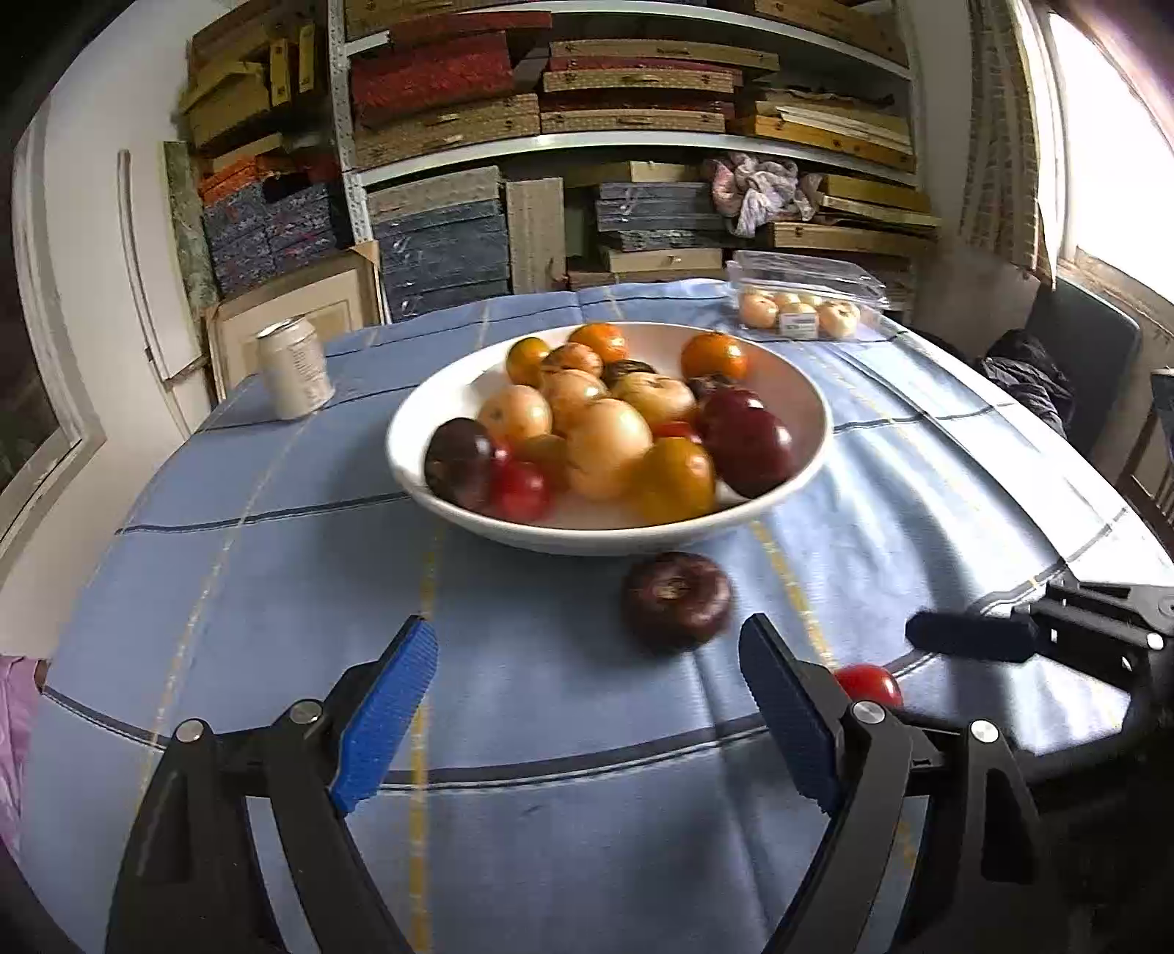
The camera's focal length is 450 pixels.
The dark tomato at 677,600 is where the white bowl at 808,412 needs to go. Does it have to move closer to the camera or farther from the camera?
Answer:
closer
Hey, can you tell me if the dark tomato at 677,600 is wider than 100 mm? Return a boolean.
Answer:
false
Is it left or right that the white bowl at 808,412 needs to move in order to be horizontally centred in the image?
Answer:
left
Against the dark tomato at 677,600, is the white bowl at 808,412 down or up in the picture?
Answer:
up
